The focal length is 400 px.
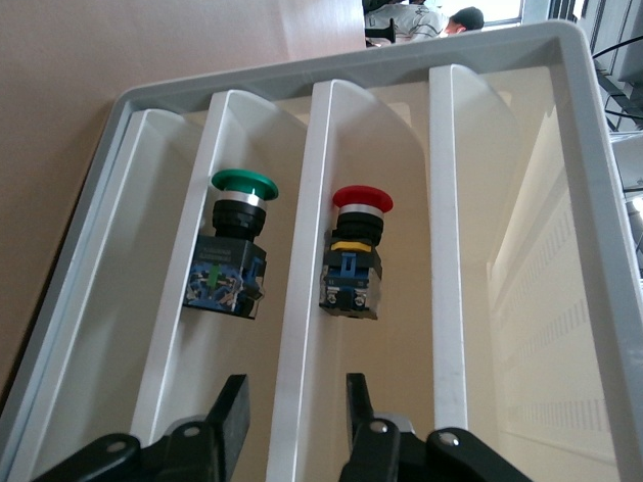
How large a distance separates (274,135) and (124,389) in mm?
183

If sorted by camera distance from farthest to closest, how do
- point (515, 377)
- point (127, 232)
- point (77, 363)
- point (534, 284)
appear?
1. point (515, 377)
2. point (534, 284)
3. point (127, 232)
4. point (77, 363)

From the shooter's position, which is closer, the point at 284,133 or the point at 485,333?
the point at 284,133

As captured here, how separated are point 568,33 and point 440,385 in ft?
0.603

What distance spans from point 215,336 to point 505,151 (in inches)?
8.59

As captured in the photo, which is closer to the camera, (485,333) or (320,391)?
(320,391)

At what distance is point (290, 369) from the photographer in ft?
0.555

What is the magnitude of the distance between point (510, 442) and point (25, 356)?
1.325 ft

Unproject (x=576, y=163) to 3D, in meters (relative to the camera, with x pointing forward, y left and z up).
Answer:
(0.179, -0.116, 0.035)

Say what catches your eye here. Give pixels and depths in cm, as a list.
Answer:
- drawer (565, 149): 18.7 cm

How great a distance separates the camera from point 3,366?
202 mm

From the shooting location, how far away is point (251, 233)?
21.5cm

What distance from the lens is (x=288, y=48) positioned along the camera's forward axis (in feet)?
1.957

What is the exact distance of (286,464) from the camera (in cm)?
15.5

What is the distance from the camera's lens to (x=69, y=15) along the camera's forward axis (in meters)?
0.241

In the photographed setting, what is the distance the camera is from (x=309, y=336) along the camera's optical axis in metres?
0.178

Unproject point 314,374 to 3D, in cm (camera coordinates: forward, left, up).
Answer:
(18.0, 0.3, -6.1)

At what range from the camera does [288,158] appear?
0.266 m
